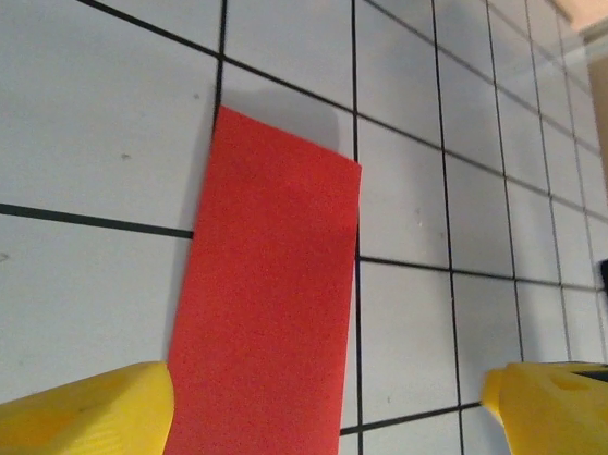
Prompt: How big is the gap between the gripper tips and the red paper at 256,357 in cm? Digits only.
Response: 13.0

